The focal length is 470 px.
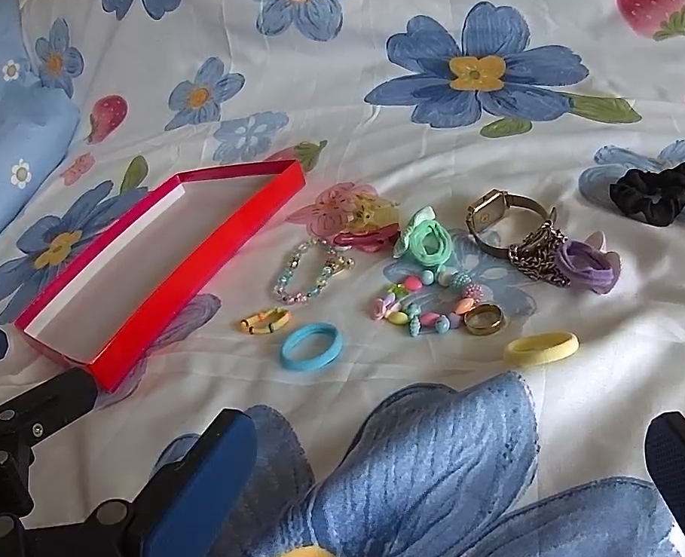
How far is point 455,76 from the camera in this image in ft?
1.85

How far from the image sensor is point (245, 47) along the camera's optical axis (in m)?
0.65

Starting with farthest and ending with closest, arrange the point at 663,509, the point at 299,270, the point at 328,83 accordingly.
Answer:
the point at 328,83 → the point at 299,270 → the point at 663,509

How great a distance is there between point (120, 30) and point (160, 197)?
0.40 metres

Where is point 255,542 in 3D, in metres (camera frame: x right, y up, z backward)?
(-0.043, -0.111, -0.174)

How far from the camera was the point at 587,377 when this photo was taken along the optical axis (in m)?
0.19

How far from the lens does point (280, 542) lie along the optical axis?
16.9cm

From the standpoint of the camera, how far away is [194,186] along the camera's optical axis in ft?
1.86

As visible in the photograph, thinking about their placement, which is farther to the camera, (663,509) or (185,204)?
(185,204)

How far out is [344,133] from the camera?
1.721 ft

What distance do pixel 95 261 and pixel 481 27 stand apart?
1.907ft

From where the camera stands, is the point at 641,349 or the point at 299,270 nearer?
the point at 641,349

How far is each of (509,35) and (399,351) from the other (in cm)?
52.1

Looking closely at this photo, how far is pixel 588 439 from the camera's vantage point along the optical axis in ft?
0.56

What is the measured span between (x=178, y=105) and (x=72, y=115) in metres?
0.30

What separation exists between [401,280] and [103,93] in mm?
772

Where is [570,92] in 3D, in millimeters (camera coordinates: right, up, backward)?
(265, 228, -475)

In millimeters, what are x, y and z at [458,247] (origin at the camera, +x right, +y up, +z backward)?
(82, 22, -321)

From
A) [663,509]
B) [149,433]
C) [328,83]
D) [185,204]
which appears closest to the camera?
[663,509]

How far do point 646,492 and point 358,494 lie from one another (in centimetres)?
11.7

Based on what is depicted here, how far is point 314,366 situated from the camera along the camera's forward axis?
25.5cm

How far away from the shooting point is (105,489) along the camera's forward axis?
219 mm

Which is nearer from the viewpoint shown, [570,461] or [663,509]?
[663,509]
